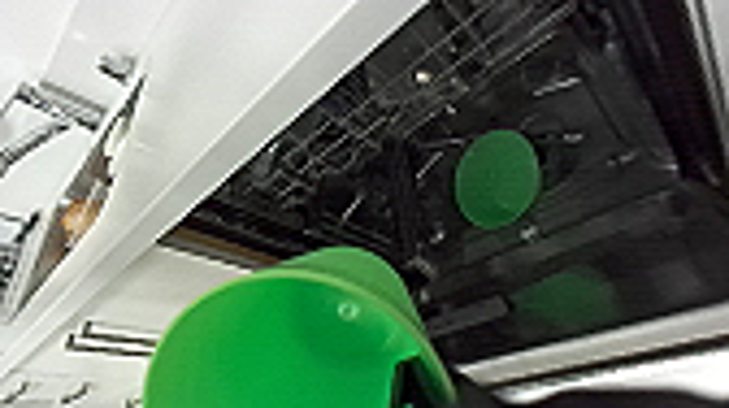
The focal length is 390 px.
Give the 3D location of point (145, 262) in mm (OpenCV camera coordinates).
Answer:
(-334, 90, 600)

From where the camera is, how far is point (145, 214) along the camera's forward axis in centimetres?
44.0

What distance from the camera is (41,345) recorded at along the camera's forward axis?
78.1cm

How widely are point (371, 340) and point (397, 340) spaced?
1.2 centimetres

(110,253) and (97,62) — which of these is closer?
(110,253)

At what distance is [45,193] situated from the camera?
4.246ft

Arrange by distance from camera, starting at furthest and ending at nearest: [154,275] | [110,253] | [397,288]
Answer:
[154,275]
[110,253]
[397,288]

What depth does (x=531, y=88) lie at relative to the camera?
2.810 ft

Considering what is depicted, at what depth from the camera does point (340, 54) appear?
254mm

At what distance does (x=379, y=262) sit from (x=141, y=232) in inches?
16.08

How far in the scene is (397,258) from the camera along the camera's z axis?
884 millimetres

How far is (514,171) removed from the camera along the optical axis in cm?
80.9

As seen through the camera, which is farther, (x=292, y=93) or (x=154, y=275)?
(x=154, y=275)

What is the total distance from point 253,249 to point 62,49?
0.77m

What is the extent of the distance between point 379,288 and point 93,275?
0.57 m

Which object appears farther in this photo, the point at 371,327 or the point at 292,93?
the point at 292,93

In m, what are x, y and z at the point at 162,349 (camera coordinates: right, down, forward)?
(-0.066, 0.048, 0.128)

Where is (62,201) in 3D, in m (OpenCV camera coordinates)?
(-0.921, -0.006, 1.201)

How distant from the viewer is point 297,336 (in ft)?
0.55

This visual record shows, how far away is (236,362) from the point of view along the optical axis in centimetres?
14.6

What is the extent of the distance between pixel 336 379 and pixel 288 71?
0.689 feet

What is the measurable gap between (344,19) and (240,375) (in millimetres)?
211

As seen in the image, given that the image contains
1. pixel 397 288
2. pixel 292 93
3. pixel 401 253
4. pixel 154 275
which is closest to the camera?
pixel 397 288
